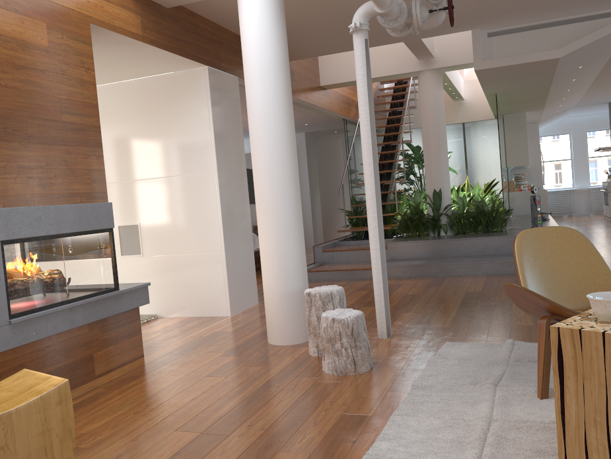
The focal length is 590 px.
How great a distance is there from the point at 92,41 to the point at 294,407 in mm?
3004

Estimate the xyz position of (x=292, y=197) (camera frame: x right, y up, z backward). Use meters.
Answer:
(-0.09, 0.22, -4.11)

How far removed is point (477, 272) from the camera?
6516 mm

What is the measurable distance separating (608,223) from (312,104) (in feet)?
24.2

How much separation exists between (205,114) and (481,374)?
3402 millimetres

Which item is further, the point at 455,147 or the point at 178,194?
the point at 455,147

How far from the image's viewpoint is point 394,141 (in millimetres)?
10123

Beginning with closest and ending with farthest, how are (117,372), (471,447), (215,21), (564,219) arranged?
(471,447), (117,372), (215,21), (564,219)

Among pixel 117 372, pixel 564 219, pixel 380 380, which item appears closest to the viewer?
pixel 380 380

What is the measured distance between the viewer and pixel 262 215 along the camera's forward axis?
4121mm

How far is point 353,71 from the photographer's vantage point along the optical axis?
8053 millimetres

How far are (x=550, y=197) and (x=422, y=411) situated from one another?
46.6 ft

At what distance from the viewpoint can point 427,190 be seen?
7938 millimetres

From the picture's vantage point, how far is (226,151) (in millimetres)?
5497

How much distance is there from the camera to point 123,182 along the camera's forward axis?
5.68 meters

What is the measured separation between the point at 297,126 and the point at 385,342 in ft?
24.2

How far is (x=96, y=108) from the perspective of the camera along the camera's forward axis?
12.6ft

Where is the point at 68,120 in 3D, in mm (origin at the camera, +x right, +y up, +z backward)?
(-1449, 668, -3603)

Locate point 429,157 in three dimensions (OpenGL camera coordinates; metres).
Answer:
(1.66, 0.96, -7.82)

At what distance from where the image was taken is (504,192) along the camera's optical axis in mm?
9030

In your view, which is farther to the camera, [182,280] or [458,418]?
[182,280]

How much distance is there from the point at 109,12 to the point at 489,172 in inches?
361
